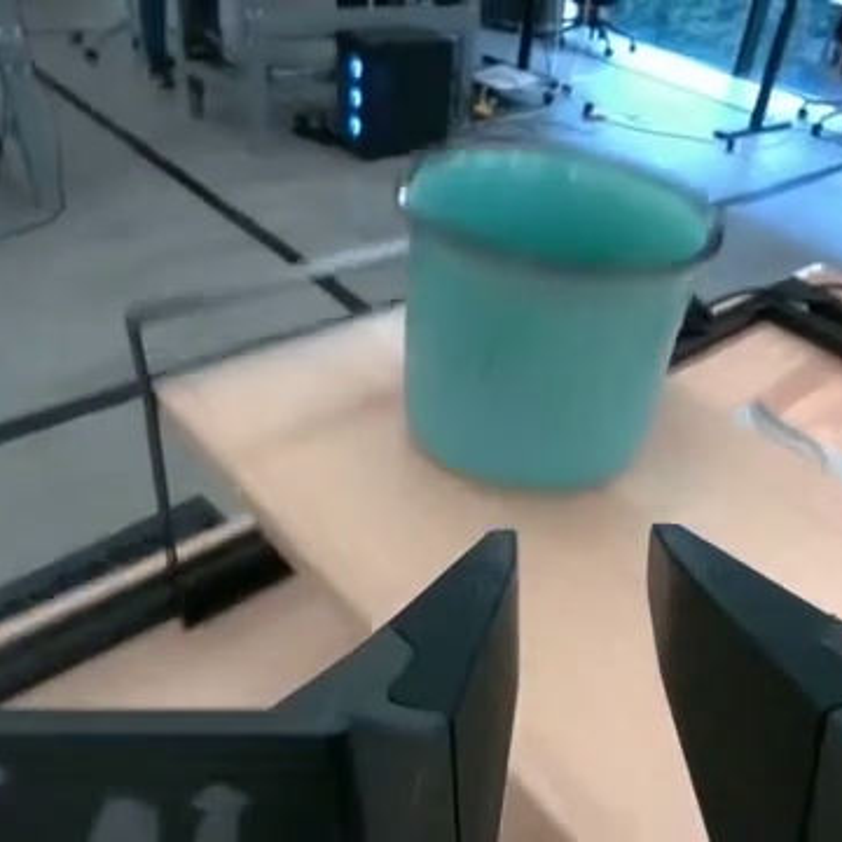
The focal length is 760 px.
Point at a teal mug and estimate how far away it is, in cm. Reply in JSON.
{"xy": [541, 410], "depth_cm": 25.6}
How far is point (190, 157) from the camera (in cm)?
315.3
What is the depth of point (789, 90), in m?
4.447
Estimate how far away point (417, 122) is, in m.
3.505
